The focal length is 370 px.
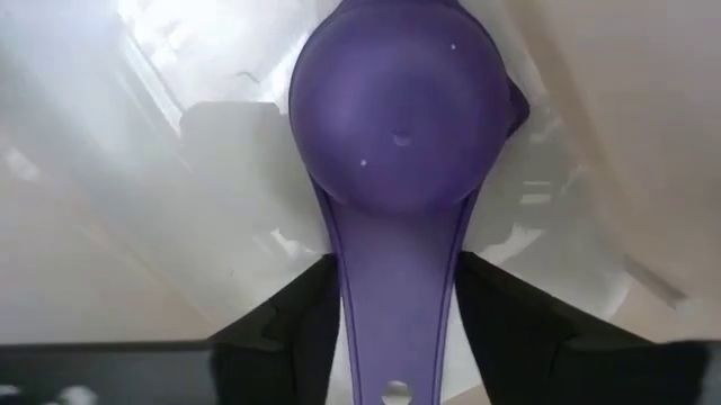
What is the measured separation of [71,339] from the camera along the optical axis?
0.118m

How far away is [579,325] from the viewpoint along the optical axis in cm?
6.2

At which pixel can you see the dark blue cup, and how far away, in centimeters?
[397,113], 6.9 centimeters

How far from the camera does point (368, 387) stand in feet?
0.400

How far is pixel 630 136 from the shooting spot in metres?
0.092

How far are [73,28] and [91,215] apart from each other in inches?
1.88

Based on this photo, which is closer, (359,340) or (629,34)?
(629,34)

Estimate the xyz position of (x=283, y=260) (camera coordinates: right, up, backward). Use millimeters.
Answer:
(-23, -16, -105)

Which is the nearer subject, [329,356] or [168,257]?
[329,356]

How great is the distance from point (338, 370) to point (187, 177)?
0.251 feet

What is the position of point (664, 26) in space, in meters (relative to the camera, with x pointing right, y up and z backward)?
(0.068, 0.041, -0.082)

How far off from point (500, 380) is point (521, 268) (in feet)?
0.127

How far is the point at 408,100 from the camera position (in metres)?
0.068

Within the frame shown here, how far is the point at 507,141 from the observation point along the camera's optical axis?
0.092 m

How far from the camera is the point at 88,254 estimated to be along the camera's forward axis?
0.105 metres

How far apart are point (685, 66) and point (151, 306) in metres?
0.158

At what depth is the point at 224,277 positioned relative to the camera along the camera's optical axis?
10.8cm
